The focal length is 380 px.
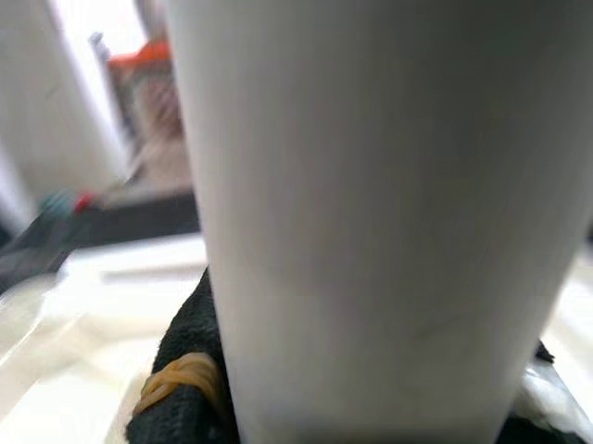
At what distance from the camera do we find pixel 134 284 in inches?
12.84

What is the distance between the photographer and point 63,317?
0.276 meters

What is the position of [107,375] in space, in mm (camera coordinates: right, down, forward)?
(-132, 109, 259)

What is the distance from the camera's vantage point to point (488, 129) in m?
0.040

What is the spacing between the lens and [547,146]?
0.042 metres

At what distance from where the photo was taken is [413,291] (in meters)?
0.049

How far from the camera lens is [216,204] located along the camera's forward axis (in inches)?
2.15

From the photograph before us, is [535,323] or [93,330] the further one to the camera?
[93,330]

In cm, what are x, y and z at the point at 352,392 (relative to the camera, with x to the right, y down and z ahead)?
(0.9, 2.7, 5.8)

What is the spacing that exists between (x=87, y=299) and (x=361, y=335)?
1.027ft

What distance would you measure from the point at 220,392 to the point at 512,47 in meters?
0.066

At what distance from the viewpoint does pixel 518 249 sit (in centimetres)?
4.8

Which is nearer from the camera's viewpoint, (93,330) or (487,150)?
(487,150)

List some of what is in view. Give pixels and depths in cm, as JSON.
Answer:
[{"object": "tube", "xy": [372, 213], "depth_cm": 4.4}]

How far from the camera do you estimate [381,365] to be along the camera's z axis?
55mm

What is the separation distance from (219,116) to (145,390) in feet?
0.159

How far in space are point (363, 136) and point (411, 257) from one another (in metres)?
0.016

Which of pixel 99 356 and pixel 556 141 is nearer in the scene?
pixel 556 141
